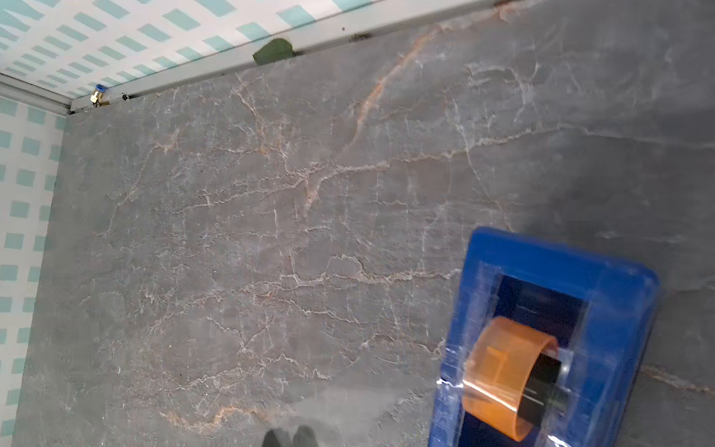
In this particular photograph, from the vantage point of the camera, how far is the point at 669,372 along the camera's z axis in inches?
7.41

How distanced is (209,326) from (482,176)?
10.51 inches

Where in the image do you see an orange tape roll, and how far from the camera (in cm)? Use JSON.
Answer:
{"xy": [507, 383], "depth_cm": 15.4}

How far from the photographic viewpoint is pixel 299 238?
0.312 m

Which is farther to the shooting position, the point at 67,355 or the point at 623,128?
the point at 67,355

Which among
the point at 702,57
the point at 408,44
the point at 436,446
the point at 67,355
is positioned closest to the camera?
the point at 436,446

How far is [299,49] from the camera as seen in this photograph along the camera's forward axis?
36.5 centimetres

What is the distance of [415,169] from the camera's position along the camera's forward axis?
26.6cm

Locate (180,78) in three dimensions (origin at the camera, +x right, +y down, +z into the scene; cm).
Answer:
(-22.9, -17.4, 48.5)

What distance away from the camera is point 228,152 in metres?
0.379

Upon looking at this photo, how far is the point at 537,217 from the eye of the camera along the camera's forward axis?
224 millimetres

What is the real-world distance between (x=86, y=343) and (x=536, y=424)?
1.899 feet

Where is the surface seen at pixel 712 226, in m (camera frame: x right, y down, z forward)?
(0.142, 0.002, 0.189)

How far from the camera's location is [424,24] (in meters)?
0.281

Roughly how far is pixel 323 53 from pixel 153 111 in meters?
0.281

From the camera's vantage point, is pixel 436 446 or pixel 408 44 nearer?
pixel 436 446

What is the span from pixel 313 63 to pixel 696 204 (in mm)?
253

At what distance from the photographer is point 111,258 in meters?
0.497
